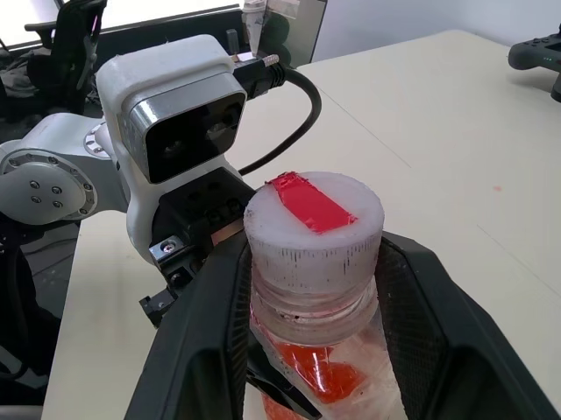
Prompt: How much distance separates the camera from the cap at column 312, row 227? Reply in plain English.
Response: Estimated at 0.083 meters.

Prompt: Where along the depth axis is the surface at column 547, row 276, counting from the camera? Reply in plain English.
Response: That's 0.280 meters.

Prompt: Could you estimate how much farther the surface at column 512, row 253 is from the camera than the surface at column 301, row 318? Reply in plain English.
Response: About 0.203 meters further away.

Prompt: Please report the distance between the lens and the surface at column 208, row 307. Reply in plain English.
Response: Somewhere near 0.063 meters.

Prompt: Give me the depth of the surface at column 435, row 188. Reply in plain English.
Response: Its depth is about 0.379 meters.

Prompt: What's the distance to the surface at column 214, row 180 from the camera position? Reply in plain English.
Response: The camera is 0.165 meters from the surface at column 214, row 180.

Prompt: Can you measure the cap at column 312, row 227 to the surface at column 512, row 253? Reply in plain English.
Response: ~0.299 meters

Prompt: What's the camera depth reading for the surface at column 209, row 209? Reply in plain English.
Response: Close to 0.151 meters.

